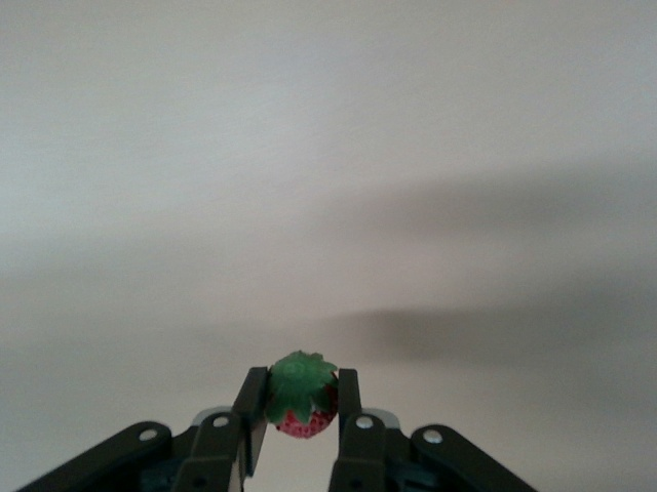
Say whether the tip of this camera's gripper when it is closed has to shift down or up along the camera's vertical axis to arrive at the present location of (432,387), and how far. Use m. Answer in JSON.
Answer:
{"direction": "down", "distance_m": 0.026}

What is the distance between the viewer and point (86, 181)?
0.250 metres

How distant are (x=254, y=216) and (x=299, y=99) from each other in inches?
2.81

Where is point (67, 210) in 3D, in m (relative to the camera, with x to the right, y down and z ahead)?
(-0.172, -0.024, 0.257)

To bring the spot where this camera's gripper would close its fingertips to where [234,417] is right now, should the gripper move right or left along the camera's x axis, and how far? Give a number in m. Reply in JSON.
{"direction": "left", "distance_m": 0.018}

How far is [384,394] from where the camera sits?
0.249 m

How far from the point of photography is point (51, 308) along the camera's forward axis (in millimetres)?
277

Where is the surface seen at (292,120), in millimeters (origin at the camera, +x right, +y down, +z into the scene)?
(-22, -71, 220)

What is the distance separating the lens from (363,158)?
0.716 feet

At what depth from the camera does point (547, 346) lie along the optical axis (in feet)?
0.737

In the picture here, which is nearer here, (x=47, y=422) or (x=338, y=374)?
(x=338, y=374)

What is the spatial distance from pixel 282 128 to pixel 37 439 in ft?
1.009

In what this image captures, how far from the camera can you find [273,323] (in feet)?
0.821

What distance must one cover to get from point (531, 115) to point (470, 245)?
2.87 inches

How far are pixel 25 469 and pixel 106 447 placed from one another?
311 millimetres

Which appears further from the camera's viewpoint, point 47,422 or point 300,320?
point 47,422

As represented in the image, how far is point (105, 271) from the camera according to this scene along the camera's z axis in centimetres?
26.2

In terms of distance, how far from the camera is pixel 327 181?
0.736 ft

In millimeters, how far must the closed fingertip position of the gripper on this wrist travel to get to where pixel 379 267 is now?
91

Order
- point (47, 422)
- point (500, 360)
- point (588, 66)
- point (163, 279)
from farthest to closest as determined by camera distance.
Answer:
point (47, 422), point (163, 279), point (500, 360), point (588, 66)

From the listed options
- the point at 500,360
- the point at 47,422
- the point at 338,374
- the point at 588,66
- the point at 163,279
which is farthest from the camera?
the point at 47,422

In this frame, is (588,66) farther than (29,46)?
No

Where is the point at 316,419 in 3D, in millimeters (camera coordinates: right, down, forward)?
(-5, 60, 137)

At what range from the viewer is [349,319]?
0.241 metres

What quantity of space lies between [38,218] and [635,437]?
39.4cm

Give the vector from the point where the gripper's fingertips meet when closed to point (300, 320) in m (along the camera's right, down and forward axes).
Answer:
(-0.008, -0.015, 0.083)
